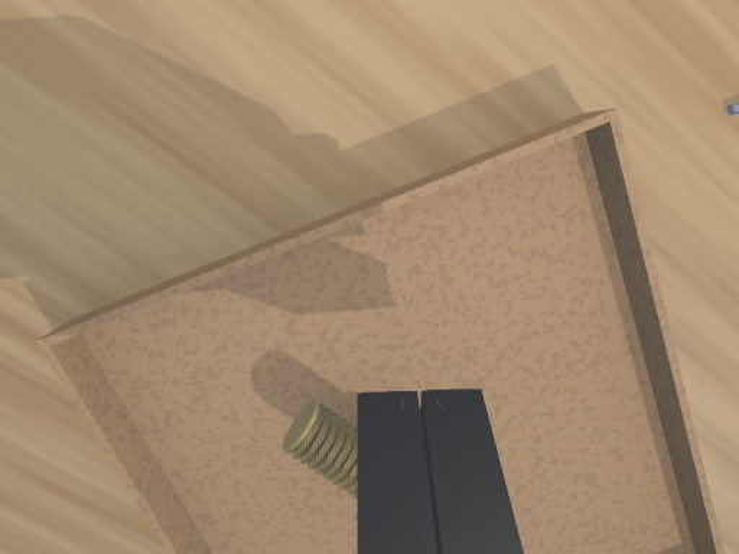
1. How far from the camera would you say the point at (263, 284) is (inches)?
5.2 inches.
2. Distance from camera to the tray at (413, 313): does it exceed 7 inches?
Nope.
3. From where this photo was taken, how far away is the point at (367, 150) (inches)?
5.0 inches.
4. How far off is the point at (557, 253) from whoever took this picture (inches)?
5.3 inches.
